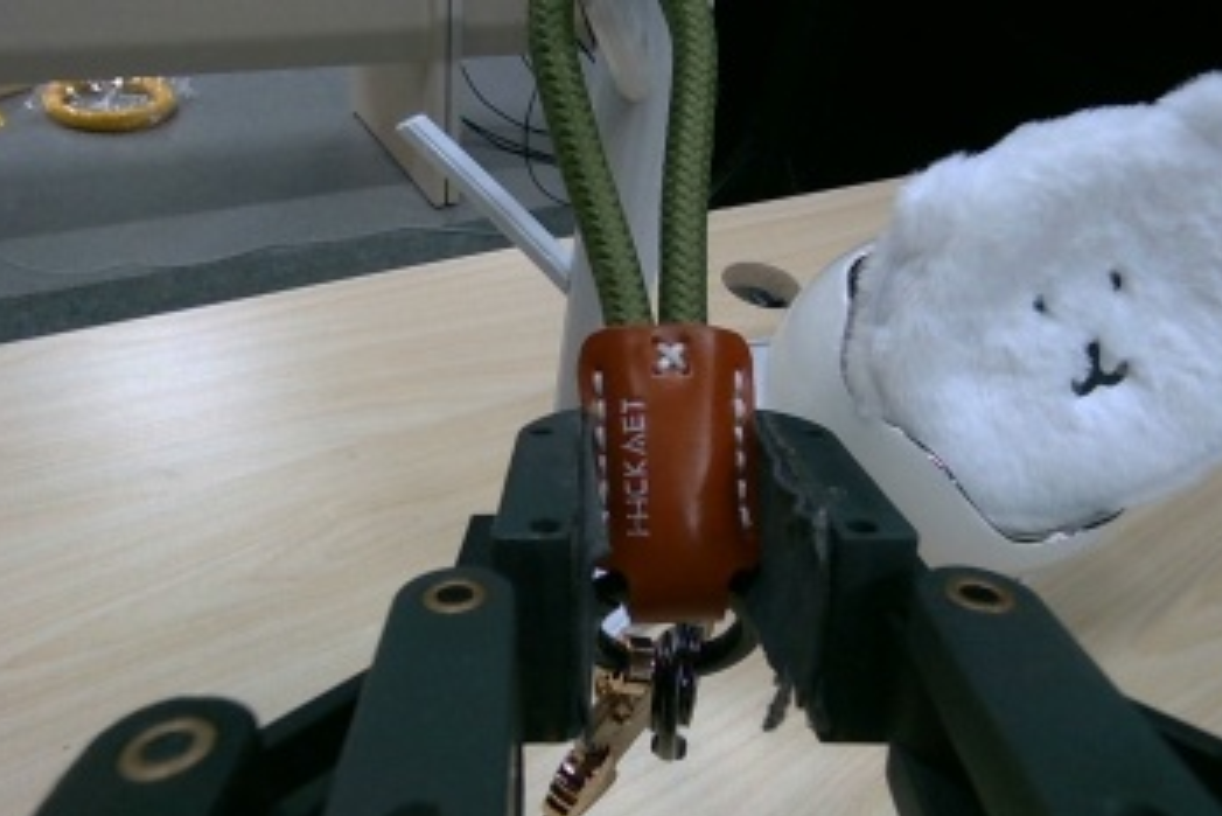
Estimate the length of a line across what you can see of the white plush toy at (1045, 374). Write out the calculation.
Real span ≈ 12.2 cm
Edges: (984, 154), (1088, 525)
Span in pixels = √((1088 − 984)² + (525 − 154)²) = 385 px
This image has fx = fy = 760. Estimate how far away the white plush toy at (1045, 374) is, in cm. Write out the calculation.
Distance from the camera = focal length × real span ÷ span in pixels = 760 × 12.2 ÷ 385 = 24.1 cm
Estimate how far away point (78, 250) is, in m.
1.46
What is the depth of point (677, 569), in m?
0.09
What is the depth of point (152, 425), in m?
0.31
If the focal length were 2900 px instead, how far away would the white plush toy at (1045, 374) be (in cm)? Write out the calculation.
Distance from the camera = focal length × real span ÷ span in pixels = 2900 × 12.2 ÷ 385 = 91.9 cm
